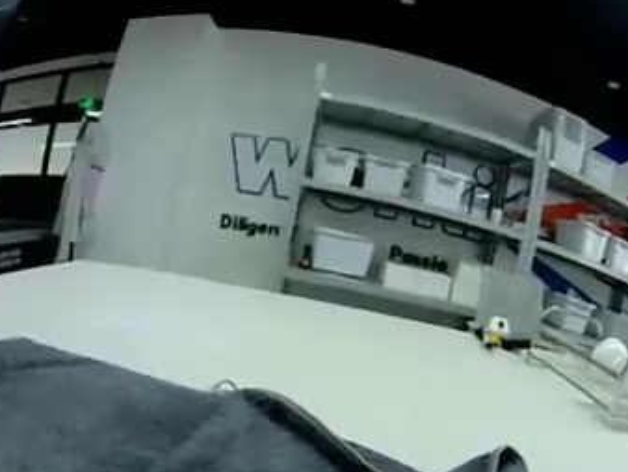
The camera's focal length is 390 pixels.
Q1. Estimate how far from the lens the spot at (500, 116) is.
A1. 114.9 in or so.

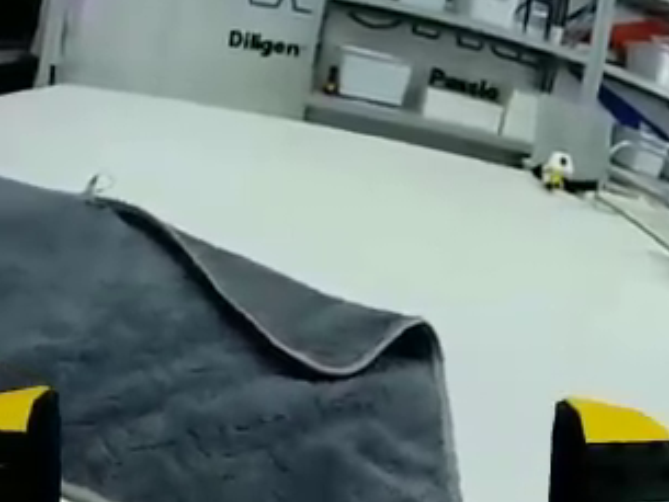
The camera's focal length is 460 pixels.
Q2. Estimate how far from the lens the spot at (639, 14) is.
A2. 95.7 in or so.

